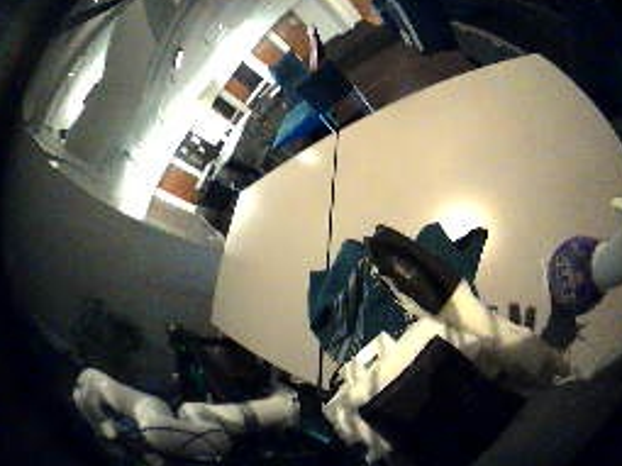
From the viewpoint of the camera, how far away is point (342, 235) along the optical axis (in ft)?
1.58

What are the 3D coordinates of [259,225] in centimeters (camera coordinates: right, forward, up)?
(-24.0, 86.0, 3.1)

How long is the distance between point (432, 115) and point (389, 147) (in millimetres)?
165

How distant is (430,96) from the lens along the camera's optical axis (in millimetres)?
409

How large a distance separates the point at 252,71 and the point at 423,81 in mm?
5289

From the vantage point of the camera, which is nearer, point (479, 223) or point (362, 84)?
point (479, 223)

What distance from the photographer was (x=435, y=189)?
336 millimetres

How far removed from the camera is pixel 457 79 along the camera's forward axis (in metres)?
0.34

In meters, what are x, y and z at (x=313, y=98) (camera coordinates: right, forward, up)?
(-0.013, 1.335, 1.136)

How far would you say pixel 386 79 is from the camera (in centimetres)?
177.8

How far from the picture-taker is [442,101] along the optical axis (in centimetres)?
37.0

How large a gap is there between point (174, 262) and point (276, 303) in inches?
70.12

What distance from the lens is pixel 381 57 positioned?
6.893 ft

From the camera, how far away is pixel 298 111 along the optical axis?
6.179 ft

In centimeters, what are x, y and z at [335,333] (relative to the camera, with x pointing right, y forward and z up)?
(4.5, 36.1, -21.0)

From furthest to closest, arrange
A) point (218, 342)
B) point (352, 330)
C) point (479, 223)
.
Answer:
point (218, 342) → point (352, 330) → point (479, 223)

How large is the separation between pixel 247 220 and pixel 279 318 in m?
0.61

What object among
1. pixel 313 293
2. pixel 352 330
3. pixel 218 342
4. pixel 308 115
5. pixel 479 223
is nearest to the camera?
pixel 479 223

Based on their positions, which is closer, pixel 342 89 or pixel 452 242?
pixel 452 242

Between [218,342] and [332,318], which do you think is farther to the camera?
[218,342]

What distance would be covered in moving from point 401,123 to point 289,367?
2.604 ft

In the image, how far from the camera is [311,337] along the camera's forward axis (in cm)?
44.0

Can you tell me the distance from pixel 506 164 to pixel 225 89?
6.63 m
